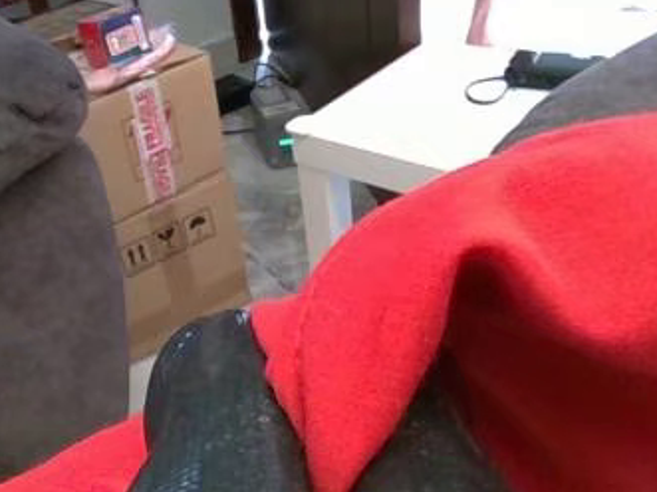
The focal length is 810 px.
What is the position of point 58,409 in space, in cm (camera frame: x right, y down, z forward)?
(-30.0, 18.2, 85.3)

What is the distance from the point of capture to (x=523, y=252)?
0.223 ft

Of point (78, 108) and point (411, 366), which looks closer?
point (411, 366)

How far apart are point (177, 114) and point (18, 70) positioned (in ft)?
1.167

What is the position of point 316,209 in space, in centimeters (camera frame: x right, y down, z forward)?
(-1.7, -4.6, 104.1)

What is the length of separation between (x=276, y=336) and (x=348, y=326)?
0.011m

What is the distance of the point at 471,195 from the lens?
0.238ft

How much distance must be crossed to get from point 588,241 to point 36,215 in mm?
746

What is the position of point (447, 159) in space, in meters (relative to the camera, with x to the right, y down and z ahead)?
(0.125, -0.091, 0.885)

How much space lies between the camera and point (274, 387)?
0.068 meters

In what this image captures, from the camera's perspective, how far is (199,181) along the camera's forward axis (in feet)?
3.591

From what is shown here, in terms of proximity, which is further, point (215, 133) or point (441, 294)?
point (215, 133)

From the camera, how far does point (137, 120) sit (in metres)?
1.001

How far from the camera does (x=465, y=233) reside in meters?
0.068

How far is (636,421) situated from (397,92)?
97.9 centimetres

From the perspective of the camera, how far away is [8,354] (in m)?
0.787

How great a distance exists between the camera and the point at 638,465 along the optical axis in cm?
8.3

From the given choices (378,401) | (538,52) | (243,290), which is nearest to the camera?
(378,401)

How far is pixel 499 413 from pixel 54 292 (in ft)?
2.537

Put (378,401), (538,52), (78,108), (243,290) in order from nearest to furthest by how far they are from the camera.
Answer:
1. (378,401)
2. (78,108)
3. (538,52)
4. (243,290)

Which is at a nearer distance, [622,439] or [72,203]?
[622,439]

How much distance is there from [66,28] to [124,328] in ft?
1.472

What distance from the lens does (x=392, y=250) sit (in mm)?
69
